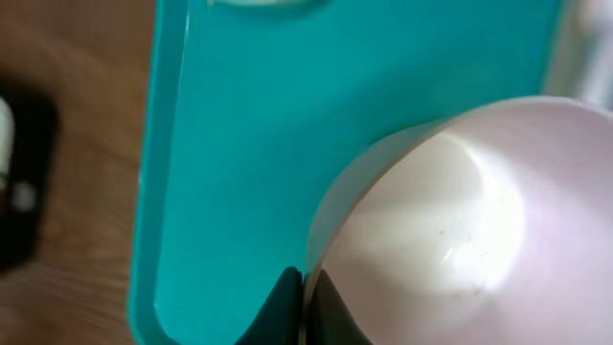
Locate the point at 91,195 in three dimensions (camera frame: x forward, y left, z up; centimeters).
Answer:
(27.2, 18.7, -2.1)

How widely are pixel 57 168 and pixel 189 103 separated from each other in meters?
0.15

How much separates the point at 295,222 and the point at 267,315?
166 millimetres

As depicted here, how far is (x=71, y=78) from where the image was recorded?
0.854ft

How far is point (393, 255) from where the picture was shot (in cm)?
12.8

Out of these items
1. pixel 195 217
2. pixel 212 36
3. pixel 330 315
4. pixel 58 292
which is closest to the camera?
pixel 330 315

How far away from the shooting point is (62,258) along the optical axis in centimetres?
29.0

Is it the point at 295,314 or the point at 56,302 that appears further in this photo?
the point at 56,302

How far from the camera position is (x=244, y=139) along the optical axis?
22.8cm

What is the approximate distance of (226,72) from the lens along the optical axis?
0.23m

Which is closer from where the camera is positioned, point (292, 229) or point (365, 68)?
point (365, 68)

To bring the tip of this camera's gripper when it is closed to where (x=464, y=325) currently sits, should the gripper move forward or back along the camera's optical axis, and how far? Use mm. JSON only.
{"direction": "forward", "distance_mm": 36}

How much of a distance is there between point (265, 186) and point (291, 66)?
3.43 inches

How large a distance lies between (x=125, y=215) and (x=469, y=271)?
10.27 inches

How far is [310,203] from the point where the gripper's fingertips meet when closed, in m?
0.13

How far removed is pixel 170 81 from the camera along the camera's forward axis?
233 mm

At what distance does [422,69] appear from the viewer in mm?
195

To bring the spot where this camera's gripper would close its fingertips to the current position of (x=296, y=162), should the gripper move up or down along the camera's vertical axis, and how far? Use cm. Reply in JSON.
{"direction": "up", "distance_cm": 4.1}

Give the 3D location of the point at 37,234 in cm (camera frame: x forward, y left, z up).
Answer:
(29.0, 25.1, -6.0)

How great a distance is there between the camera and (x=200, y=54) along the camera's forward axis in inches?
8.97

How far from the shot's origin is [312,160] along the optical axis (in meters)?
0.22

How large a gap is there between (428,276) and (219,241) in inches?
6.50

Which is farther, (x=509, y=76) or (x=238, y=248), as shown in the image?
(x=238, y=248)

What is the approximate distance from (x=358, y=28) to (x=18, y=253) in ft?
1.15

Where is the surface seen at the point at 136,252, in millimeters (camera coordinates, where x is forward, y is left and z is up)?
(251, 136, -66)

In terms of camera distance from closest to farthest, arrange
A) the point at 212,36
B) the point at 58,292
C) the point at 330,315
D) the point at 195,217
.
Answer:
the point at 330,315 → the point at 212,36 → the point at 195,217 → the point at 58,292

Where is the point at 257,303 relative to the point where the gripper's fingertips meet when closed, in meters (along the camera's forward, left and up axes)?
(0.153, 0.037, -0.071)
